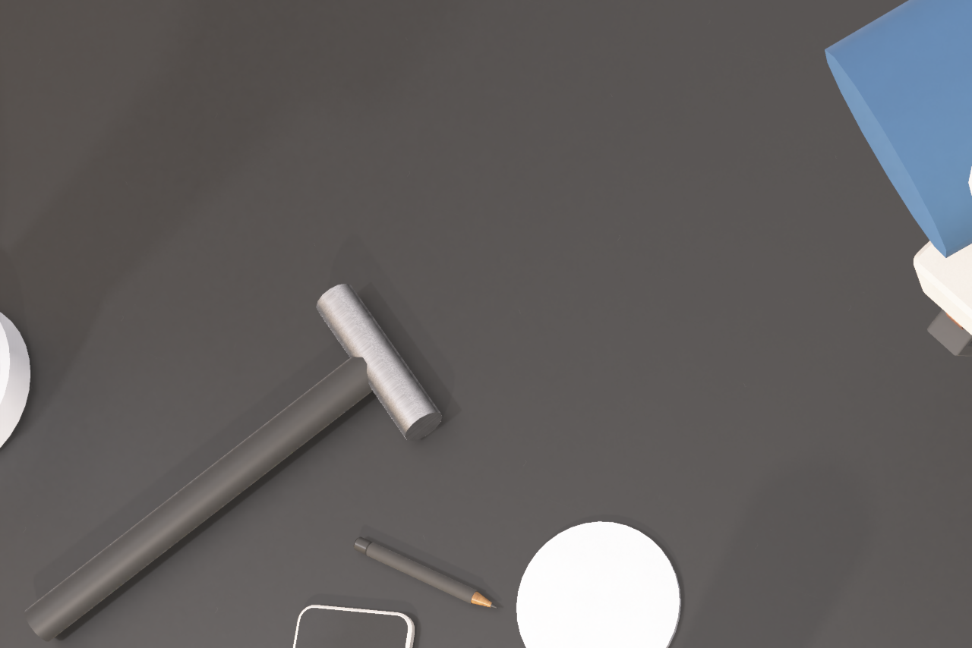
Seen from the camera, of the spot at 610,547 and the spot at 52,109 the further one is the spot at 52,109.
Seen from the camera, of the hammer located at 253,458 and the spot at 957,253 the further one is the hammer located at 253,458.
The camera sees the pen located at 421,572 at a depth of four feet.
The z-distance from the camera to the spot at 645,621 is four feet.
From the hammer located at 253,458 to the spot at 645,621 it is one foot.
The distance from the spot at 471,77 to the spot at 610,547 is one foot.
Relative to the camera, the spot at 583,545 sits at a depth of four feet.
